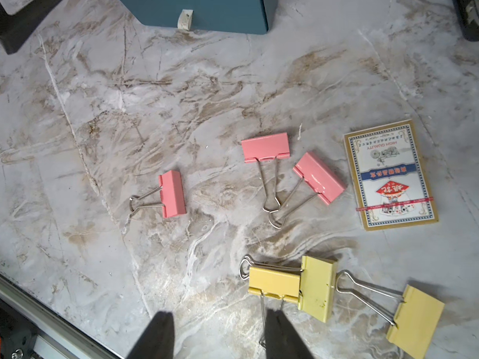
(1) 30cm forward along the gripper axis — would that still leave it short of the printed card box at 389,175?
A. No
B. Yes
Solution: A.
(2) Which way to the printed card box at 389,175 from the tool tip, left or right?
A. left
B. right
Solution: B.
